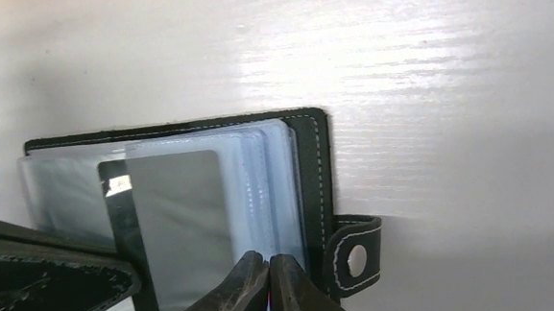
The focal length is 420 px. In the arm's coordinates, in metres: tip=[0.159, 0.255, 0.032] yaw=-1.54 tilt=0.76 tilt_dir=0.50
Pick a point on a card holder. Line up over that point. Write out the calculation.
Card holder: at (277, 189)
Going straight down, the gripper lands at: (267, 263)
Gap right in the image ≈ -0.002 m
Gap up in the image ≈ 0.024 m
Image right, in the arm's axes = (cos(yaw), sin(yaw)) = (cos(-1.54), sin(-1.54)) = (0.031, -1.000)
Image up, in the arm's axes = (-sin(yaw), cos(yaw)) = (1.000, 0.031)
Move = gap right * image right + gap up * image up = -0.002 * (0.031, -1.000) + 0.024 * (1.000, 0.031) = (0.024, 0.003) m
Goal = tip + move = (0.159, 0.255) + (0.024, 0.003) = (0.183, 0.258) m
Distance to move = sqrt(0.024^2 + 0.003^2) = 0.024 m
Already lined up (within 0.02 m)? 0.024 >= 0.02, so no
